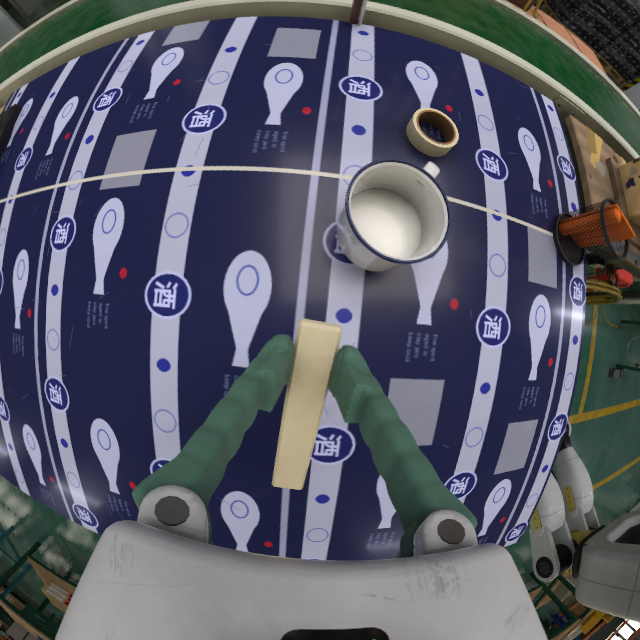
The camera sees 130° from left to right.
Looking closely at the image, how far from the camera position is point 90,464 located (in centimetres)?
26.2

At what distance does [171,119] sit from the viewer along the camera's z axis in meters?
0.254

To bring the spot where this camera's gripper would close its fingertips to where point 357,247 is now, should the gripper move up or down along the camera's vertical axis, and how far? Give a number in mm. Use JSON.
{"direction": "up", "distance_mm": 87}

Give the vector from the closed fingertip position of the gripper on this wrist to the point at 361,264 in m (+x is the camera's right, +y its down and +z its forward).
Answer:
(0.044, -0.080, 0.087)

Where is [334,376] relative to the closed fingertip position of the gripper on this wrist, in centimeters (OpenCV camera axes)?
(1.4, 0.6, -0.7)

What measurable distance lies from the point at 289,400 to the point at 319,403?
0.76 inches

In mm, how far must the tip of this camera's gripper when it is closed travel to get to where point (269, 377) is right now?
45

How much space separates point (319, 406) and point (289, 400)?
0.065 feet

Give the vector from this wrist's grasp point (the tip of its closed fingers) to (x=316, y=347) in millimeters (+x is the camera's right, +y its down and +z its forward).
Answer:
(3, -12, -11)

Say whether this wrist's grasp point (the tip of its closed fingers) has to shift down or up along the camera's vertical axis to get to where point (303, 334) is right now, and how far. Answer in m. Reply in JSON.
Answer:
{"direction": "up", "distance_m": 0.019}

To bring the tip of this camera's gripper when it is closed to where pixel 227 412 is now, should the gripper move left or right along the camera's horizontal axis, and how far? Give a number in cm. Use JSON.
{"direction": "left", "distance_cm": 3.0}

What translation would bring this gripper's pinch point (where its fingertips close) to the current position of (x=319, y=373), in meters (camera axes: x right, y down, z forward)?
(0.005, 0.005, -0.005)

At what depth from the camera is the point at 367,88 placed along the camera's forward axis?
270 mm

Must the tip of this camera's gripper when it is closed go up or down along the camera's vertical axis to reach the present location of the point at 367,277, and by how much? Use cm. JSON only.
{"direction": "up", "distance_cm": 7.0}

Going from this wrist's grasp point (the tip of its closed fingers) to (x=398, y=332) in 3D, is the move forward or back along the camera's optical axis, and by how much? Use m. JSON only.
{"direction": "forward", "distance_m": 0.110}

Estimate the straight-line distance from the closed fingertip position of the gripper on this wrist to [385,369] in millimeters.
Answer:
134

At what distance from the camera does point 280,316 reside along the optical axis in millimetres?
275

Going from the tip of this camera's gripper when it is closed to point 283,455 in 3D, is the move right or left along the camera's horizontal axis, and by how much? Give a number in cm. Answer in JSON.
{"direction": "left", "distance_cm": 2.2}

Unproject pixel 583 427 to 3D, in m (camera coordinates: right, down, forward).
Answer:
(1.938, 0.791, 1.327)

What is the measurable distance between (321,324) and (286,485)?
14.4 cm
